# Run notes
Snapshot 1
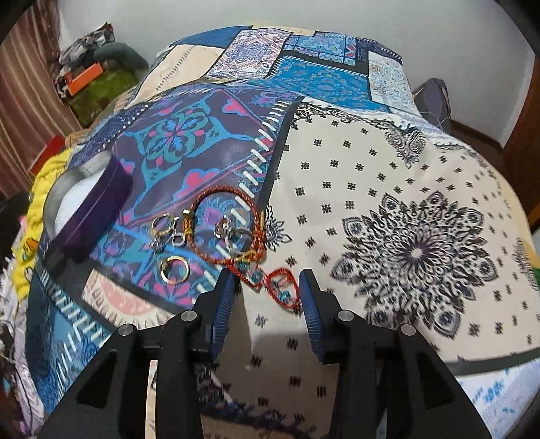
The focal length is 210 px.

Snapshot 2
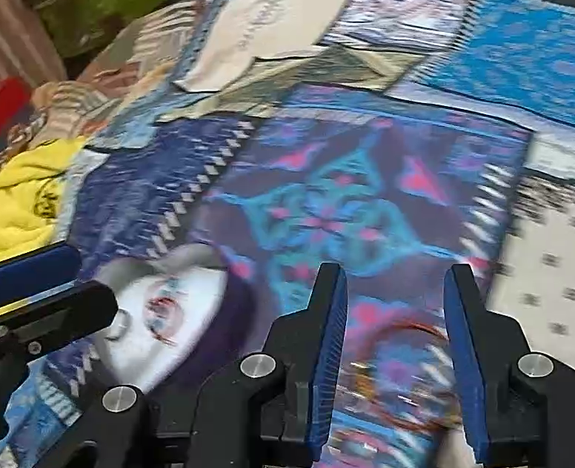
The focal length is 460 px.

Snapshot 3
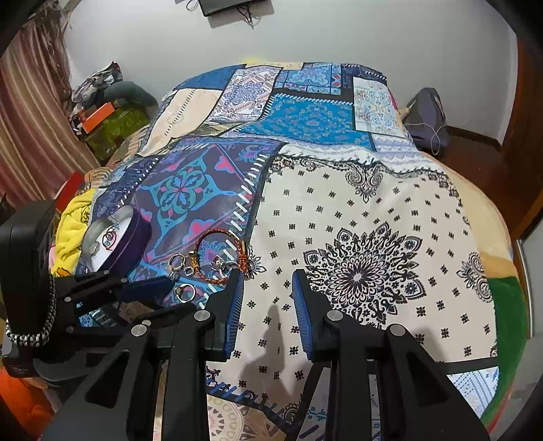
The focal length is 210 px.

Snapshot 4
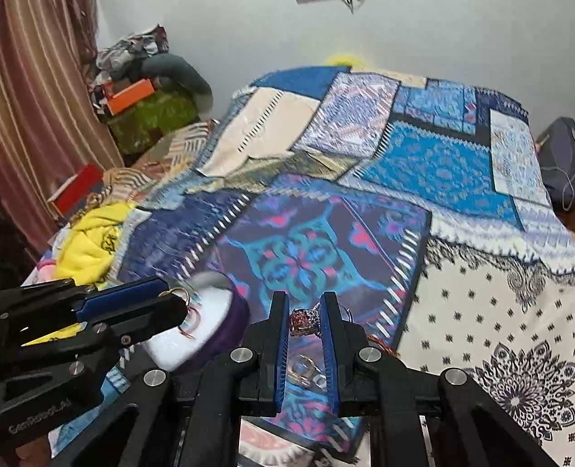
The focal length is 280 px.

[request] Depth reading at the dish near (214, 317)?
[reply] From where the picture was taken, the dish near (214, 317) is about 21 cm away.
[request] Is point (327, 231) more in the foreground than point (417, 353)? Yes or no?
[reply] No.
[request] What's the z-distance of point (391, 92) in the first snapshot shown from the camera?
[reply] Looking through the camera, point (391, 92) in the first snapshot shown is about 37 cm away.
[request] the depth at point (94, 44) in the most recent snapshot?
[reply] By my estimate, point (94, 44) in the most recent snapshot is 136 cm from the camera.
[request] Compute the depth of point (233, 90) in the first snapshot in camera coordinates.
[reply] Seen from the camera, point (233, 90) in the first snapshot lies at a depth of 22 cm.
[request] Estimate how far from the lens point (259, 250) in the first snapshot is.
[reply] Seen from the camera, point (259, 250) in the first snapshot lies at a depth of 13 cm.
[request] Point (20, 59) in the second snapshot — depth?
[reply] The depth of point (20, 59) in the second snapshot is 158 cm.
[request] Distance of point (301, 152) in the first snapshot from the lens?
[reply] The distance between the lens and point (301, 152) in the first snapshot is 16 cm.
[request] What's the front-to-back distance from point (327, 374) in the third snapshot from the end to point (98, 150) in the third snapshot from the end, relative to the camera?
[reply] The extra depth of point (98, 150) in the third snapshot from the end over point (327, 374) in the third snapshot from the end is 41 cm.
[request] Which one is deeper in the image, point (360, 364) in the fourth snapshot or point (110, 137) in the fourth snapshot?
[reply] Of the two, point (110, 137) in the fourth snapshot and point (360, 364) in the fourth snapshot, the farther is point (110, 137) in the fourth snapshot.
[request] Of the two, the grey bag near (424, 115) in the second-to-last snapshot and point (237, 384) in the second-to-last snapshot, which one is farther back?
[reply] Between the grey bag near (424, 115) in the second-to-last snapshot and point (237, 384) in the second-to-last snapshot, the one lying at greater depth is the grey bag near (424, 115) in the second-to-last snapshot.
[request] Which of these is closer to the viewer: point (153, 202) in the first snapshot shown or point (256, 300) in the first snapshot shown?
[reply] Between point (153, 202) in the first snapshot shown and point (256, 300) in the first snapshot shown, the one more in the foreground is point (256, 300) in the first snapshot shown.
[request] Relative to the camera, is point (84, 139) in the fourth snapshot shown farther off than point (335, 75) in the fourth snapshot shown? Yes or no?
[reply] Yes.
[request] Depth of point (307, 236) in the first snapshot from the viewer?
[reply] The estimated depth of point (307, 236) in the first snapshot from the camera is 14 cm.
